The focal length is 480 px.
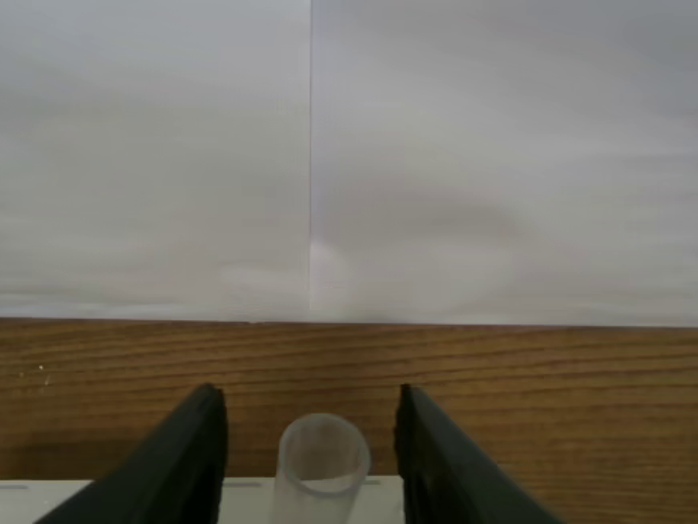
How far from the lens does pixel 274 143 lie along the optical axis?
0.688 feet

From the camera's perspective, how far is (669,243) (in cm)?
26.5

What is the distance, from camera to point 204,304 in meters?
0.28

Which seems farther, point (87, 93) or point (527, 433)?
point (527, 433)

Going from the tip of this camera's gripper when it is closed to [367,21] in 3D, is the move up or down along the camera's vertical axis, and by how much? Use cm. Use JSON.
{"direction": "up", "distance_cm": 12.1}

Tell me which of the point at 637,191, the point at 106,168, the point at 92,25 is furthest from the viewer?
the point at 637,191

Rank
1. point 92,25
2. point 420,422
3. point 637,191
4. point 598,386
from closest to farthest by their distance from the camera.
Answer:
point 420,422
point 92,25
point 637,191
point 598,386

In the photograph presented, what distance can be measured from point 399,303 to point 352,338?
0.04 metres

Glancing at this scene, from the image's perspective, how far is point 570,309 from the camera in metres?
0.29

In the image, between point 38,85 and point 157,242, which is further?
point 157,242

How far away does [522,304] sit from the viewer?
29.1cm

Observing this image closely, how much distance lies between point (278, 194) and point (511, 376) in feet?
0.54

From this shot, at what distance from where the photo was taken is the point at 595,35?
0.19 metres

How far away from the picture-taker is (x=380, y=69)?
0.626 ft

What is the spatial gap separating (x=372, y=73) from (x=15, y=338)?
0.857ft

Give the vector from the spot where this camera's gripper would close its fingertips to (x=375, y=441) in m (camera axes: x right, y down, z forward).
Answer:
(0.021, 0.058, 0.139)

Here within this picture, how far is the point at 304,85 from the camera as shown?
19.3cm

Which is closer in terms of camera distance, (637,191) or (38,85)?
(38,85)

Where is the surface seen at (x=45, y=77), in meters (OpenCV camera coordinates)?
(-0.124, -0.075, 0.185)

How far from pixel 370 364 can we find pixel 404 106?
0.472 feet

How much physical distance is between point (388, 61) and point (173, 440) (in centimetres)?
16.4

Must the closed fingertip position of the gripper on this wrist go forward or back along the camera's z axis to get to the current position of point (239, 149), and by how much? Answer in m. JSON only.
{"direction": "forward", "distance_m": 0.112}

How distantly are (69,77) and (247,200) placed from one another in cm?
9.1

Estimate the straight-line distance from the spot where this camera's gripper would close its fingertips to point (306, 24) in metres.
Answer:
0.14

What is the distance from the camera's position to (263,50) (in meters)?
0.18

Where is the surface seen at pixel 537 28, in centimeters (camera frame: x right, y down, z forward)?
(7.0, -8.8, 18.5)

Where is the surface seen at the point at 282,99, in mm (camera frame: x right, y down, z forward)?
(-28, -67, 197)
